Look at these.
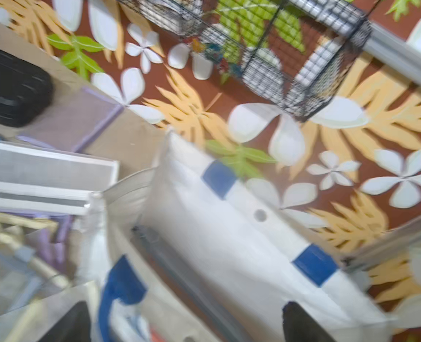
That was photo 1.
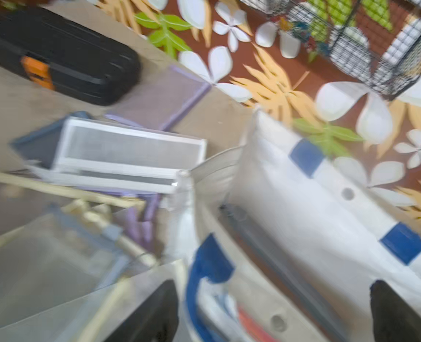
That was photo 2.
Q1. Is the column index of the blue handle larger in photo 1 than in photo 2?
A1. no

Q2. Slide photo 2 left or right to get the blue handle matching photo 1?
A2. left

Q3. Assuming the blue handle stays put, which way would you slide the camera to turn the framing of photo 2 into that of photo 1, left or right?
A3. right

